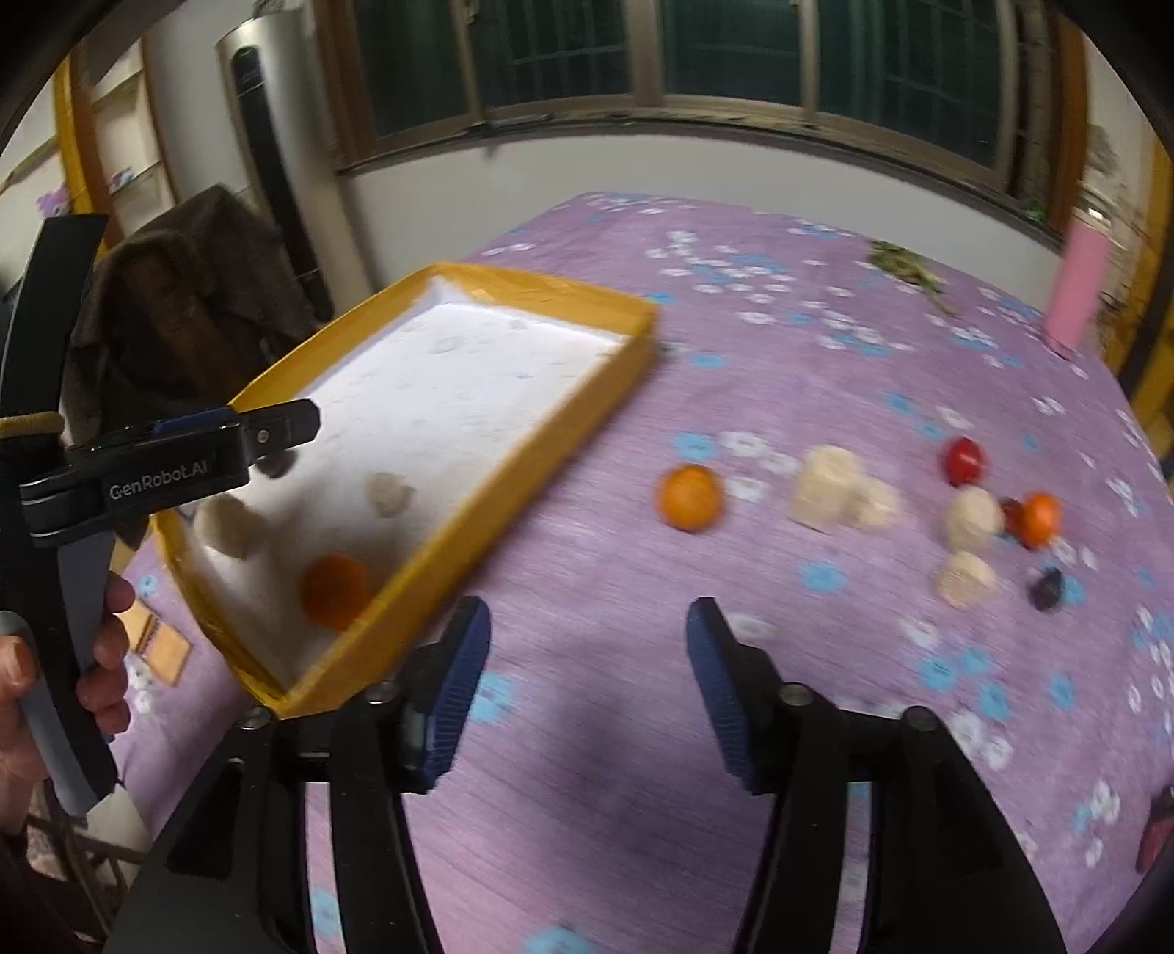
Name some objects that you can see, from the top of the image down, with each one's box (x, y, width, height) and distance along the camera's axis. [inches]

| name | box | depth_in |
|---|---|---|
| green leafy vegetable | [869, 240, 88, 76] | 15.7 |
| yellow box | [153, 263, 505, 455] | 6.5 |
| red fruit | [942, 437, 44, 50] | 7.6 |
| beige food piece | [788, 445, 74, 87] | 7.3 |
| orange fruit | [657, 464, 67, 68] | 7.8 |
| beige food piece | [365, 472, 50, 46] | 8.9 |
| beige food piece | [845, 477, 56, 53] | 7.5 |
| beige food piece | [193, 493, 71, 66] | 8.0 |
| orange fruit | [299, 553, 72, 79] | 6.9 |

